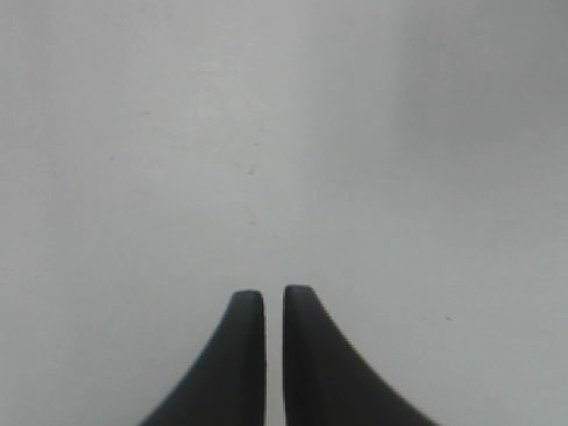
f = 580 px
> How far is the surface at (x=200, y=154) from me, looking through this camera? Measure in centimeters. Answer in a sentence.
Seen from the camera, the surface at (x=200, y=154) lies at a depth of 22.8 cm.
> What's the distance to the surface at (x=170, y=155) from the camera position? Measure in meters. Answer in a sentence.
The camera is separated from the surface at (x=170, y=155) by 0.230 m.
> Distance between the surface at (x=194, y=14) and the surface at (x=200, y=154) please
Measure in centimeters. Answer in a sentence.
Going straight from the surface at (x=194, y=14) to the surface at (x=200, y=154) covers 5.3 cm.
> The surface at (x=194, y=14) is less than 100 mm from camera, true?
No.
